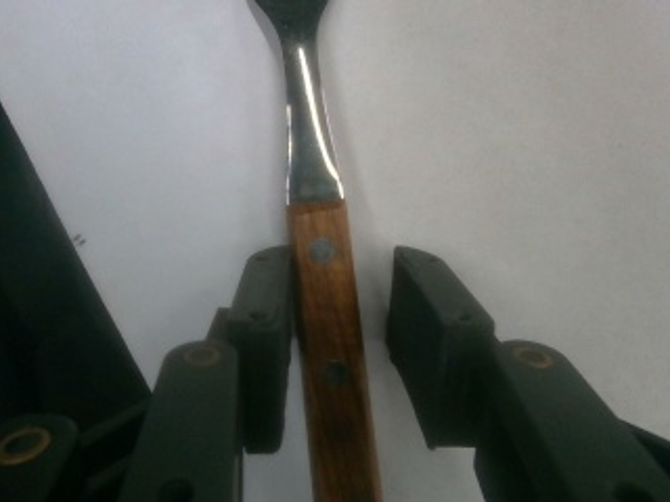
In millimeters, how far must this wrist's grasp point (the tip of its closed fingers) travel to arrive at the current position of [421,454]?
47

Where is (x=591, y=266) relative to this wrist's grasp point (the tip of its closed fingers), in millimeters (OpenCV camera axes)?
(61, -5, 1)

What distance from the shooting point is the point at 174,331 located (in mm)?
109

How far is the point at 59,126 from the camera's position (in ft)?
0.347

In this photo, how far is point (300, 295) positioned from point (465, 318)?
0.098 ft

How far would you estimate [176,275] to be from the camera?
0.357 feet

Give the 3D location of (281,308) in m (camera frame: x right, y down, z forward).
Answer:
(-0.009, 0.009, 0.073)

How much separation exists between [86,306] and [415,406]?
82mm

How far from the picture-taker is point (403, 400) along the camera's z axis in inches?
4.46

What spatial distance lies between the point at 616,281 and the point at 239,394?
97mm

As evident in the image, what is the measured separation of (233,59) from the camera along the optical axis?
0.353 feet

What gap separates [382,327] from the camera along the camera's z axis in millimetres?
112

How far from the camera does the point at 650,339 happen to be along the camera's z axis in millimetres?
115

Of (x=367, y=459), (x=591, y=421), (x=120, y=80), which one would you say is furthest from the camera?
(x=120, y=80)

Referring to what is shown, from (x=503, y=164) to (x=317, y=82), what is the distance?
0.048 meters

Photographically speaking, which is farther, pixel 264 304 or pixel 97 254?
pixel 97 254

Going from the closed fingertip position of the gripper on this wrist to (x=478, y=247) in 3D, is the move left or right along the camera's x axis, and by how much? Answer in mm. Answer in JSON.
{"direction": "right", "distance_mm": 34}

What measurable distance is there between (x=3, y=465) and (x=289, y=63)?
0.092 metres

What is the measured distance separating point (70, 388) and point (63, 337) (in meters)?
0.013

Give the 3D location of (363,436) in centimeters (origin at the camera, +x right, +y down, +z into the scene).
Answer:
(0.5, 3.4, 8.5)

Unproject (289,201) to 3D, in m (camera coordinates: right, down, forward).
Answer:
(-0.009, -0.010, 0.089)

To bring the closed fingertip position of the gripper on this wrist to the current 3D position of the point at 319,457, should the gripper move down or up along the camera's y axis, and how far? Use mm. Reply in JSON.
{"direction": "down", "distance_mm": 30}

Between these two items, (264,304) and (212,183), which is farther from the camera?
(212,183)

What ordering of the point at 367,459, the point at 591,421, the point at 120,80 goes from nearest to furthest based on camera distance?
the point at 591,421, the point at 367,459, the point at 120,80

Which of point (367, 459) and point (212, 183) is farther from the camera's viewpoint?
point (212, 183)

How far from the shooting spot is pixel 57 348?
0.110m

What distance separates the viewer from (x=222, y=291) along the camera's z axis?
109 mm
